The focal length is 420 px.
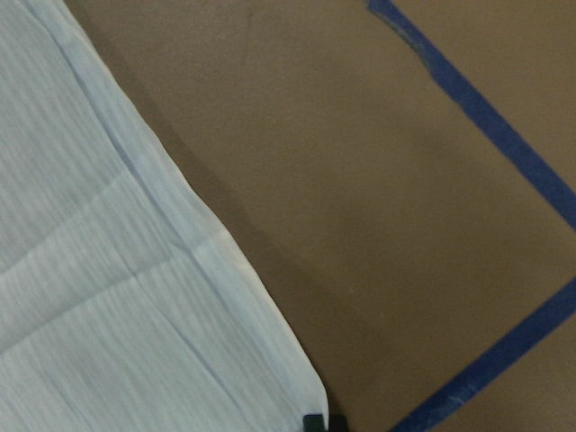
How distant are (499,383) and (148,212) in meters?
0.161

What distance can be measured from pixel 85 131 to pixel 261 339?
123 millimetres

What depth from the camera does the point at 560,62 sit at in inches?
6.76

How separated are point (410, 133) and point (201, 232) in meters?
0.099

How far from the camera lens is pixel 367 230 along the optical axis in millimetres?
174

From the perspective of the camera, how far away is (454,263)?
0.555ft

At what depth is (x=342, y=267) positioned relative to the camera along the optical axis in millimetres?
174

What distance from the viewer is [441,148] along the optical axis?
17.4 centimetres

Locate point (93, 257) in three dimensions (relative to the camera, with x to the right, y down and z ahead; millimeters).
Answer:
(-87, 19, 184)

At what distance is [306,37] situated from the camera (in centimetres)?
18.4

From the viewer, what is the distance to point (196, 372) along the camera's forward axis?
17.5cm

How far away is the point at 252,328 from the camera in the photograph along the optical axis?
174mm

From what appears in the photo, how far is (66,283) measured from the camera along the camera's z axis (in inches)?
7.25

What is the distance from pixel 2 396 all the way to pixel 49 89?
0.140 meters

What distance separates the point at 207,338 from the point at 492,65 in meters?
0.166

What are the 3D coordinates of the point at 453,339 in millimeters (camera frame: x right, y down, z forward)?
(66, 50, 167)

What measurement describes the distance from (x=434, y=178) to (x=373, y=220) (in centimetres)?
3.1

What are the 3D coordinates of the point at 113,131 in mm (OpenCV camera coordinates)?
(-79, -37, 188)
